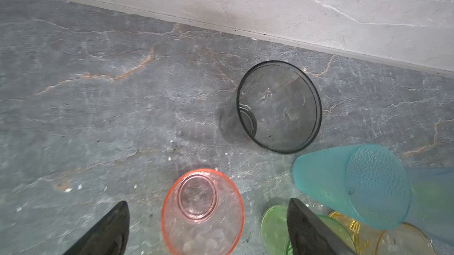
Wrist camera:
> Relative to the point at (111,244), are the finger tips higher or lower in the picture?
higher
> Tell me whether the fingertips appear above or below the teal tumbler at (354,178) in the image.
below
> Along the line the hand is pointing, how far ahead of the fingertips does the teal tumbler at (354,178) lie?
roughly 79 mm
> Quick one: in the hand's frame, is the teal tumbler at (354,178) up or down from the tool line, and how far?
down 59 mm
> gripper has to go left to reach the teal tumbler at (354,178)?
no
